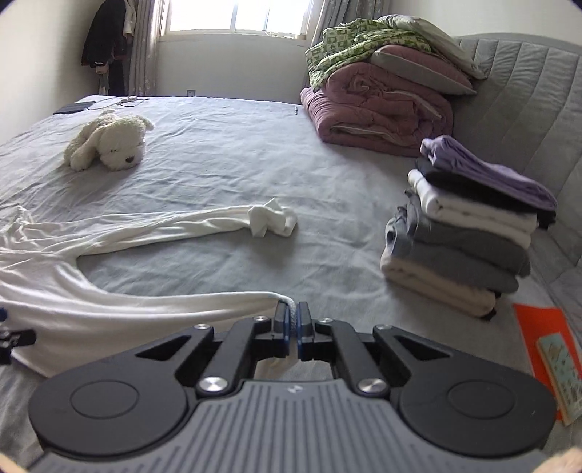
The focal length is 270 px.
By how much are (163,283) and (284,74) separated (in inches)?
91.26

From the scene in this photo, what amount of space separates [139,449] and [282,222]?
14.27 inches

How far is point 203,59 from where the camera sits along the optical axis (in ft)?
6.348

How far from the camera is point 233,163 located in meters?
0.595

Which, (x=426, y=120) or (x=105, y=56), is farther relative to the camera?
(x=105, y=56)

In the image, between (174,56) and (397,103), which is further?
(174,56)

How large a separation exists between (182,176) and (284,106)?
0.948 m

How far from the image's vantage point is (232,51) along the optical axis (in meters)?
1.916

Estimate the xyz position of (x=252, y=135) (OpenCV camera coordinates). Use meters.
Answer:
(-0.122, -0.329, 0.795)

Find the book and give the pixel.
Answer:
[560, 378]

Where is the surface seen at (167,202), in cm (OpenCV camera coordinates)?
(-21.7, -6.8, 43.5)

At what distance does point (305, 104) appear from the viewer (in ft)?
3.636

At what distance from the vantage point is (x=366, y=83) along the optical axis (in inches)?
30.15

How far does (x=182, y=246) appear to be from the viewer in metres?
0.354

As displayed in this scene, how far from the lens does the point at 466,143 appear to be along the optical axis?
755 mm

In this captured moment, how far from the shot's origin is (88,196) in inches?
16.10

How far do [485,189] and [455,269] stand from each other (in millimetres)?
109
